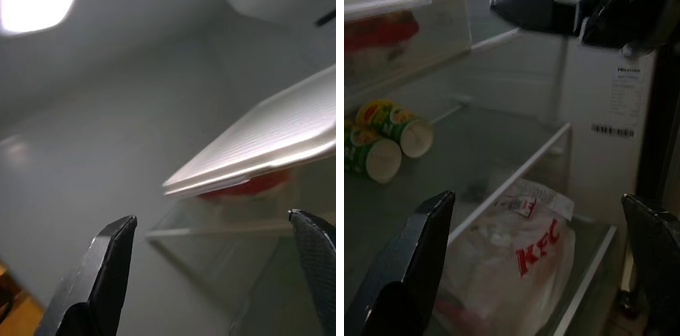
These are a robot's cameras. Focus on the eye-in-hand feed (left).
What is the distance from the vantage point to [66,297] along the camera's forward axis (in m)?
0.068

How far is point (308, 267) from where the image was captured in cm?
9.2

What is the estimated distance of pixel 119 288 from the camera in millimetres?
91

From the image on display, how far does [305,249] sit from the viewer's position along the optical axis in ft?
0.314

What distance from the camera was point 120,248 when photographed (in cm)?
9.3

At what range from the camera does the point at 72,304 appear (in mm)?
66

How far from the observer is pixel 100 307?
0.074 meters

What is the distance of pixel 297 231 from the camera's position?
102 mm
